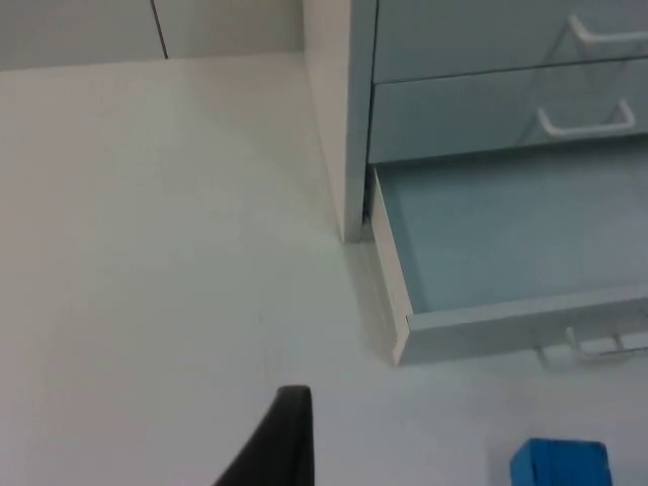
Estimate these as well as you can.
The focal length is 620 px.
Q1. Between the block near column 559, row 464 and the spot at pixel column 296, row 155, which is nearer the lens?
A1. The closer one is the block near column 559, row 464.

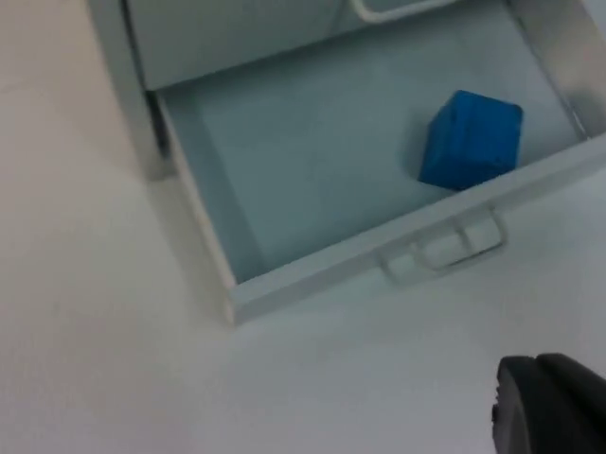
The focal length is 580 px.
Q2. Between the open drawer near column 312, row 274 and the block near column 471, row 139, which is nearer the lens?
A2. The closer one is the open drawer.

